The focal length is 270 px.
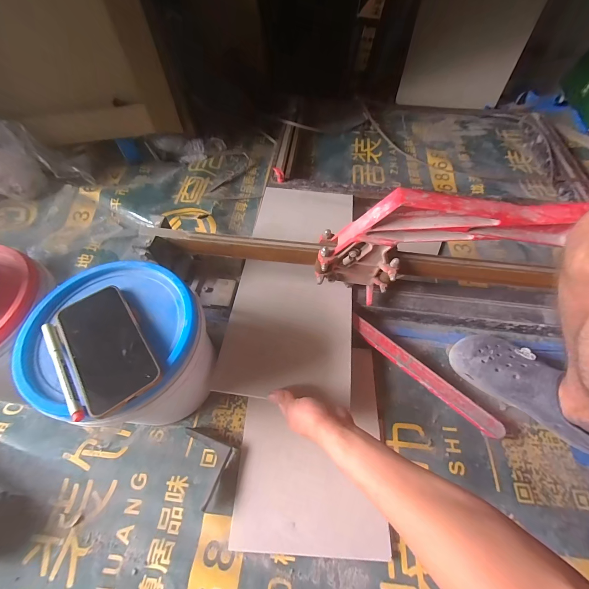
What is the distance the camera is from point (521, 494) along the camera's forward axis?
42.1 cm

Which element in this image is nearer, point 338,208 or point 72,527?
point 72,527

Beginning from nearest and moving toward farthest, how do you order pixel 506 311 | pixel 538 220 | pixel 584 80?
pixel 538 220 < pixel 506 311 < pixel 584 80

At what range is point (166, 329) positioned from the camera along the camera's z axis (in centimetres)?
35.3

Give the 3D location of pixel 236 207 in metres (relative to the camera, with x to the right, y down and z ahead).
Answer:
(-0.155, -0.233, 0.738)

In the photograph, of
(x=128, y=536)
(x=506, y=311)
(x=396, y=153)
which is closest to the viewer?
(x=128, y=536)

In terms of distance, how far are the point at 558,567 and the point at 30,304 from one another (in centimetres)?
62.4

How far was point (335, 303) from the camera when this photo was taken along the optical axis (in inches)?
21.07

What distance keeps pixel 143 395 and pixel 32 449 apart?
0.32 metres

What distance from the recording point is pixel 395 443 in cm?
45.8

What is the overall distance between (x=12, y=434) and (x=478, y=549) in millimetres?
662

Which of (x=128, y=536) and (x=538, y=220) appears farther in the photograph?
(x=128, y=536)

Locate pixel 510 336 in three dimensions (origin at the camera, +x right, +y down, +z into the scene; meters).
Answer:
(0.440, 0.085, 0.561)

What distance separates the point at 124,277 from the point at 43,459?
1.078 ft

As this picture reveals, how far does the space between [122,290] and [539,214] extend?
0.57 m

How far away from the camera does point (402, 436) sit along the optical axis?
1.524ft

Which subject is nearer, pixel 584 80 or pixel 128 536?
pixel 128 536

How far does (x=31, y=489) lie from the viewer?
0.41 meters

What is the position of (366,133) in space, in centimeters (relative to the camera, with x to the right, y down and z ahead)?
(24.2, -54.1, 92.4)

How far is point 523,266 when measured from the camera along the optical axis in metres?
0.45

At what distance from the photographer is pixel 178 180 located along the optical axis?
77.9 centimetres

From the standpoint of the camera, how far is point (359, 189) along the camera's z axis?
69.7cm

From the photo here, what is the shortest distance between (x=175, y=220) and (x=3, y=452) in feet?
1.73
